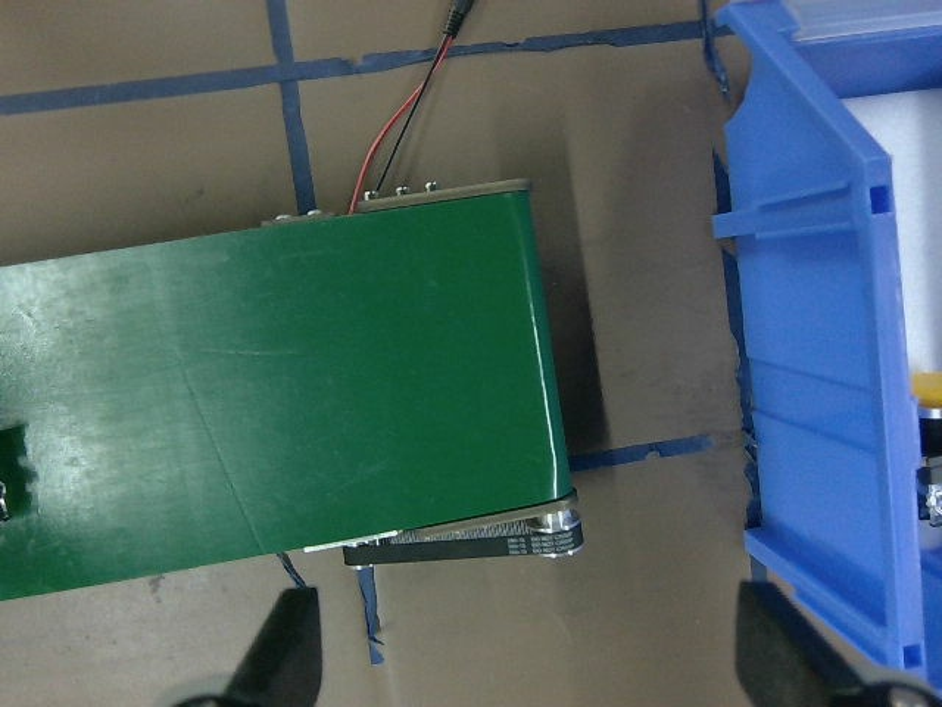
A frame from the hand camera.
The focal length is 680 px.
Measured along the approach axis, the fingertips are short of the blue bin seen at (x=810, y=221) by 14.5 centimetres.
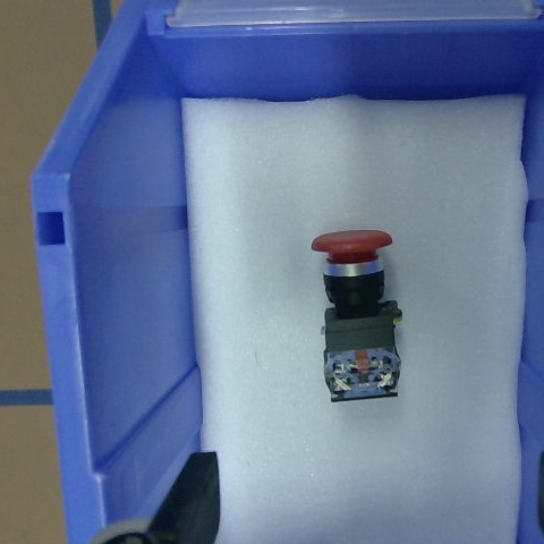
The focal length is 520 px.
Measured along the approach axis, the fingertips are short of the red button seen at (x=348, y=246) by 8.5 centimetres.
